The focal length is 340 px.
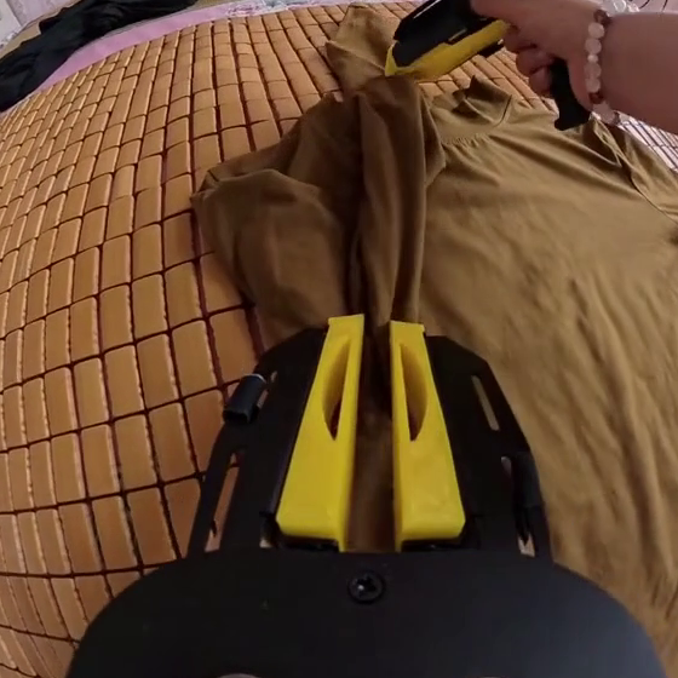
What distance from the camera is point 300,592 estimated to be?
1.88 inches

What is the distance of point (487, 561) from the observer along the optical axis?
48mm

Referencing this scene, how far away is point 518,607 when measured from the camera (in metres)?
0.040

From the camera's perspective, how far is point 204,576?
0.164 ft

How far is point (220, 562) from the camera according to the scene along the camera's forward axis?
2.06 inches

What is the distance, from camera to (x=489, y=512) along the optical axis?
6.1 cm

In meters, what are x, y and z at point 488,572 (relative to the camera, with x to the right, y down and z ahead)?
(0.024, 0.040, 0.046)

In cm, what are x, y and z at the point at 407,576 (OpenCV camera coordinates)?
(1.0, 4.0, 4.8)

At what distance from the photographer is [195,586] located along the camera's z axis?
48mm

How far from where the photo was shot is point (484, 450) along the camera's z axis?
2.88 inches

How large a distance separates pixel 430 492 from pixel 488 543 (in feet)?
0.054

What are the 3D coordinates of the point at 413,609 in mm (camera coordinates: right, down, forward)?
(10, 43, 44)

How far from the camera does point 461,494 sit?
0.214 ft
